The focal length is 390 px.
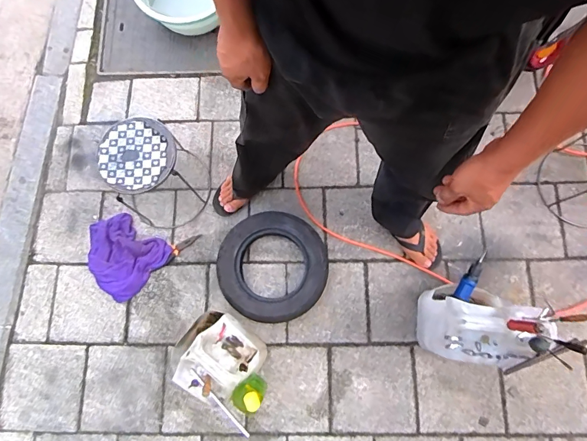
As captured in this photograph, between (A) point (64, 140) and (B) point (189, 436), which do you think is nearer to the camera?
(B) point (189, 436)

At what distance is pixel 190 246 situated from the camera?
4.159 feet

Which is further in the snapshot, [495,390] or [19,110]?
[19,110]

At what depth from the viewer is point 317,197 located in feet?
4.268

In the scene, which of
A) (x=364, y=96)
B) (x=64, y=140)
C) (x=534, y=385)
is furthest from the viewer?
(x=64, y=140)

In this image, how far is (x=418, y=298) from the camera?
1.179m

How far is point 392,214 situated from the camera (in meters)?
1.137

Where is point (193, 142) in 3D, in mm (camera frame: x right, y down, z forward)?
(-349, -270, 1367)

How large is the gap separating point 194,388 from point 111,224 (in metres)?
0.639

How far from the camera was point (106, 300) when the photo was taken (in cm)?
123.2

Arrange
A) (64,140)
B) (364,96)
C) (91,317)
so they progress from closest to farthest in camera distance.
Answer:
(364,96), (91,317), (64,140)

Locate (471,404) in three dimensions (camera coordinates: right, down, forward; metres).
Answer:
(0.502, 0.519, 1.107)

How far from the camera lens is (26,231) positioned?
4.199 ft

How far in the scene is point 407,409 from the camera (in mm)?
1117

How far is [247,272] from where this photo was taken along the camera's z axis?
48.70 inches

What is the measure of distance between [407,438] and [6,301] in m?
1.259

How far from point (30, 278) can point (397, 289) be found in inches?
45.42

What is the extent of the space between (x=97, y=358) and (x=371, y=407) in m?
0.822

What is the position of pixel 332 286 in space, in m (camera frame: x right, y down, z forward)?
(0.122, 0.205, 1.221)

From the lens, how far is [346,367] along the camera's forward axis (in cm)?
114.9

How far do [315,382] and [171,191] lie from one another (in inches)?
29.79

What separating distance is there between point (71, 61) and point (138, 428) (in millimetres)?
1303

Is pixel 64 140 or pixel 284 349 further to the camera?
pixel 64 140
